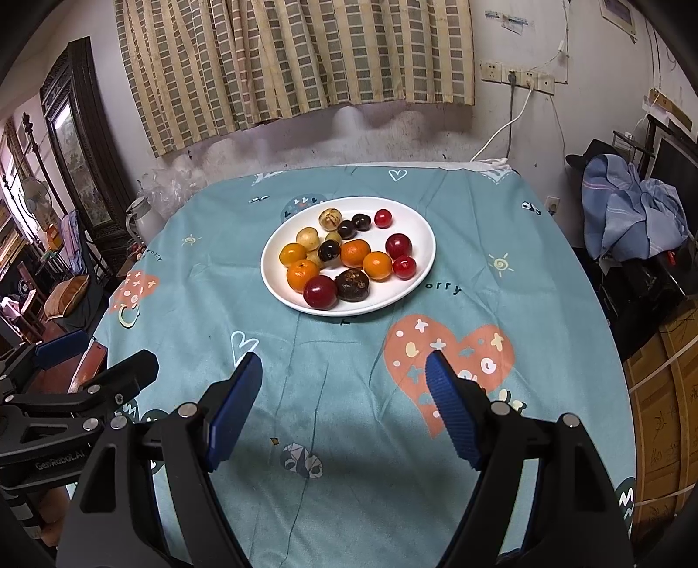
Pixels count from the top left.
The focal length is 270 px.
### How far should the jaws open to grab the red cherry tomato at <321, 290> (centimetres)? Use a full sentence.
From the image, the width of the red cherry tomato at <321, 290> is estimated at 4.0 centimetres.

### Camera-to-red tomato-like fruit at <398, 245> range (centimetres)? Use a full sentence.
The red tomato-like fruit at <398, 245> appears at a camera distance of 35.9 centimetres.

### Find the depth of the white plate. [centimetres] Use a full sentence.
From the viewpoint of this photo, the white plate is 41.6 centimetres away.

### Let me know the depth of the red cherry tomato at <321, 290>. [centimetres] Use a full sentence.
From the viewpoint of this photo, the red cherry tomato at <321, 290> is 31.8 centimetres away.

